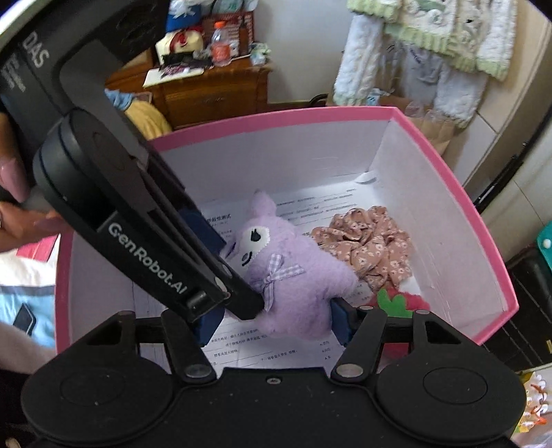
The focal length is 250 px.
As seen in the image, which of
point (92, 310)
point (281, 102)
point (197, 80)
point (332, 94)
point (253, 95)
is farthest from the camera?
point (281, 102)

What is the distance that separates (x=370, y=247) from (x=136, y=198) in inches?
6.91

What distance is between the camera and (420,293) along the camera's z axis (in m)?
0.214

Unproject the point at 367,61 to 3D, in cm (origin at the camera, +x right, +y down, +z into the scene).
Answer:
(27.8, -52.1, 58.3)

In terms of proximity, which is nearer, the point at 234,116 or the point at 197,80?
the point at 197,80

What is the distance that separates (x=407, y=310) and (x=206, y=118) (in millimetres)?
967

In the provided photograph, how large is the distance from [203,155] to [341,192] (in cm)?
15.8

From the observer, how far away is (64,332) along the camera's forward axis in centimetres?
10.6

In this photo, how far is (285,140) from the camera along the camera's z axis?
0.698 feet

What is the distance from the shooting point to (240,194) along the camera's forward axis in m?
0.262

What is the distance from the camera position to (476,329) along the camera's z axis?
0.124 m

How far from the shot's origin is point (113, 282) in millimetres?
185

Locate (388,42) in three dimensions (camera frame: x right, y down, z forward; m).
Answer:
(0.350, -0.595, 0.549)

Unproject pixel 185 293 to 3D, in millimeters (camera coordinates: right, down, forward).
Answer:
(-31, 19, 87)

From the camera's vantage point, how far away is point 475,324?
13.5cm

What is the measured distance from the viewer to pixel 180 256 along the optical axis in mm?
80

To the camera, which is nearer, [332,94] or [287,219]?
[287,219]

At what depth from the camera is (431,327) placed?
7.3 cm

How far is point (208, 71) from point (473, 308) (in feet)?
3.092

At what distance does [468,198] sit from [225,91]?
0.895m

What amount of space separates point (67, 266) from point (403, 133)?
0.289m

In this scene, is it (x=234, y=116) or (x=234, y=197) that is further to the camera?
(x=234, y=116)

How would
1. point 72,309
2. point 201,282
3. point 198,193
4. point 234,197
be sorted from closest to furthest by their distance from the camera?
point 201,282 < point 72,309 < point 198,193 < point 234,197
